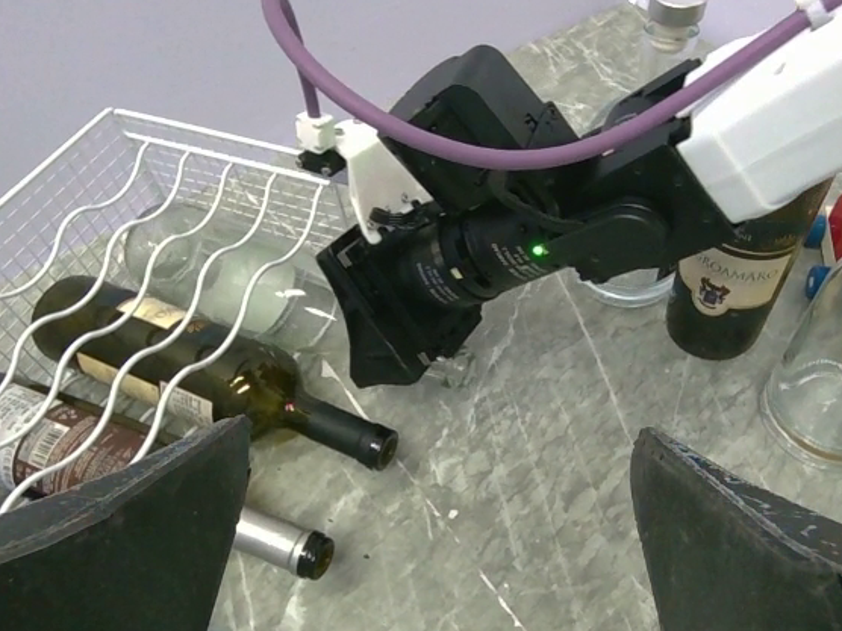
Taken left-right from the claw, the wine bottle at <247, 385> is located 6 inches left.
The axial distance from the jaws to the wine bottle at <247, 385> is 7 inches.
